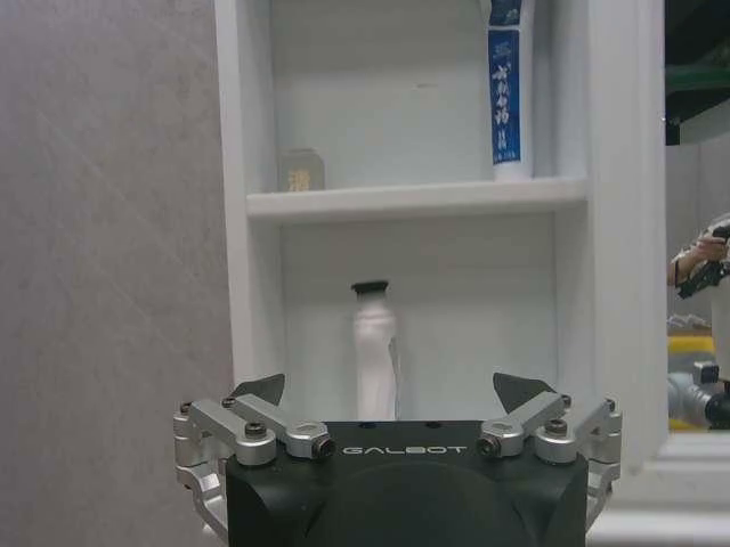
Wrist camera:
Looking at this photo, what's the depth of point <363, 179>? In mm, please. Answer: roughly 443 millimetres
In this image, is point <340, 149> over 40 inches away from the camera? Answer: no
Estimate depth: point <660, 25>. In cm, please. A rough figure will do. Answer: roughly 32 centimetres
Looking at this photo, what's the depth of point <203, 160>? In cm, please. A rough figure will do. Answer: roughly 46 centimetres
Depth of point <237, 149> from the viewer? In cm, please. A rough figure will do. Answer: roughly 38 centimetres
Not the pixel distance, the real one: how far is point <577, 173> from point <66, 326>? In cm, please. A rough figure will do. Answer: roughly 53 centimetres
